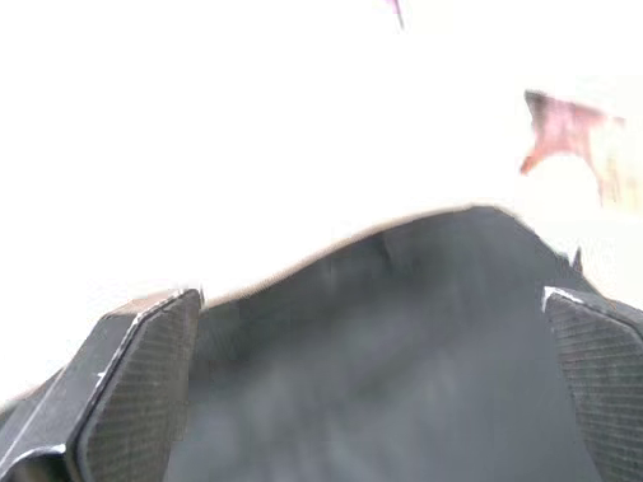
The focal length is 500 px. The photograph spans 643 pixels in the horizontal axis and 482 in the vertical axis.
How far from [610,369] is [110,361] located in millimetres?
78

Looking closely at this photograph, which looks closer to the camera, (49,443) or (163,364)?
(49,443)

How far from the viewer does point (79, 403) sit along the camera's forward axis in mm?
63

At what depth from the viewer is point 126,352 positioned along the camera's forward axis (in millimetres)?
72

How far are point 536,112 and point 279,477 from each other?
46.3cm

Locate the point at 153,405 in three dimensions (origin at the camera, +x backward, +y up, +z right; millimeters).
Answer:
(-79, -26, -26)

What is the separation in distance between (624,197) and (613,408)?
1.471 feet

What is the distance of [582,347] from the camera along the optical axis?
90mm

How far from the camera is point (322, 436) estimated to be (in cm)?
23.7

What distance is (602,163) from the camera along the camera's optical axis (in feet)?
1.573

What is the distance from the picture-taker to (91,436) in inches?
2.40

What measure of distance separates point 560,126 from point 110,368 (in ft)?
1.791

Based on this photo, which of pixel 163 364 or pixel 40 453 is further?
pixel 163 364

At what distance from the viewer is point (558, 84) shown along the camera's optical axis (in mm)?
549

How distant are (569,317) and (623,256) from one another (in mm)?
401

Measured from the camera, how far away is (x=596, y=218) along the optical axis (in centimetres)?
46.5

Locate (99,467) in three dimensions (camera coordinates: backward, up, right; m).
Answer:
(-0.063, -0.028, -0.028)

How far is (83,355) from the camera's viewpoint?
2.79 inches

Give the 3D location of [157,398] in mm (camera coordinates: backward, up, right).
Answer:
(-81, -25, -26)

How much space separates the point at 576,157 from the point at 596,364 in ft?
1.475
